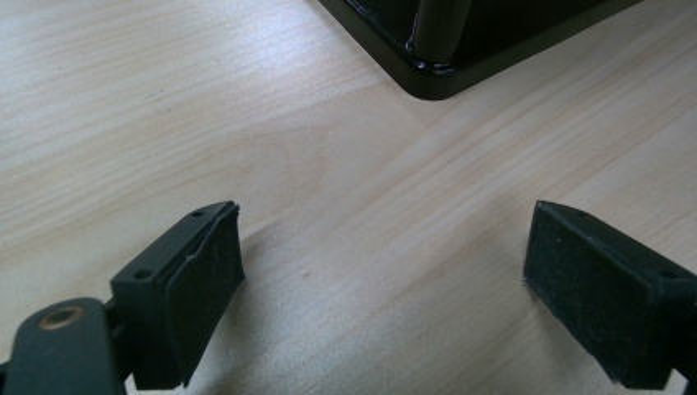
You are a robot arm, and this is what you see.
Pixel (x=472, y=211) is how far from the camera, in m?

0.113 m

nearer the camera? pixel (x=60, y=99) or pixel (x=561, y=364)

pixel (x=561, y=364)

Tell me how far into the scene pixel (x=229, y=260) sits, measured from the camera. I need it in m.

0.084 m

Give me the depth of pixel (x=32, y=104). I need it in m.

0.132 m

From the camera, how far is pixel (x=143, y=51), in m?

0.145 m

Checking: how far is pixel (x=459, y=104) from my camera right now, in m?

0.133 m

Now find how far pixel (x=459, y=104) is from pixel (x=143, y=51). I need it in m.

0.129 m

